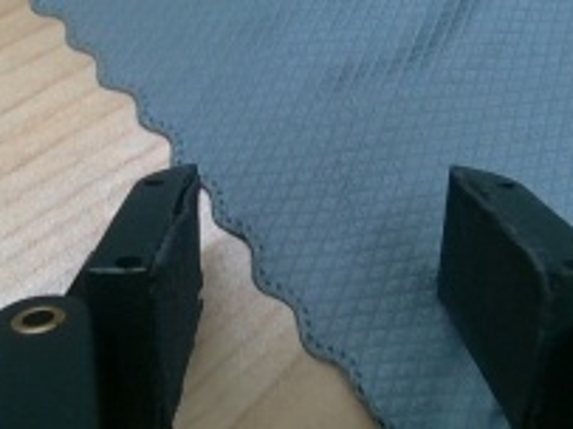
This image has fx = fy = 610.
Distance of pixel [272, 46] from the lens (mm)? 134 millimeters.
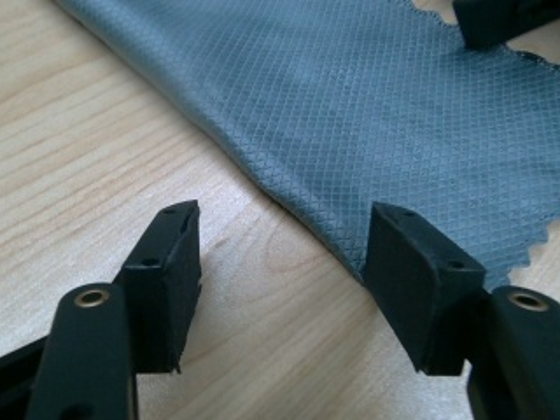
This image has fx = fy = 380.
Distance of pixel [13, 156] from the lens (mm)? 121 millimeters.
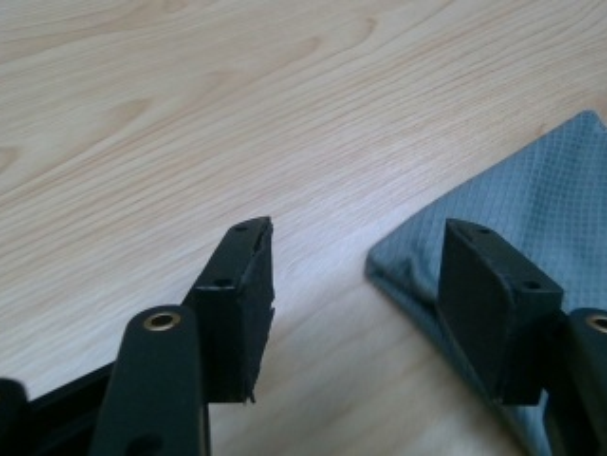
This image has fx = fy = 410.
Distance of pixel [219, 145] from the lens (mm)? 158 millimeters.
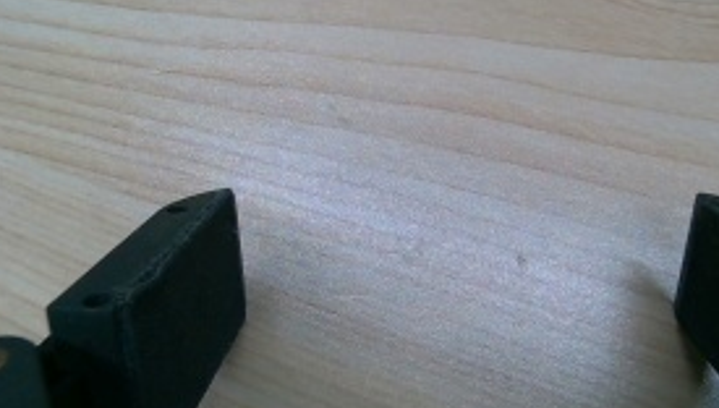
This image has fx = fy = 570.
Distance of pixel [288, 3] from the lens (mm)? 138 millimeters.
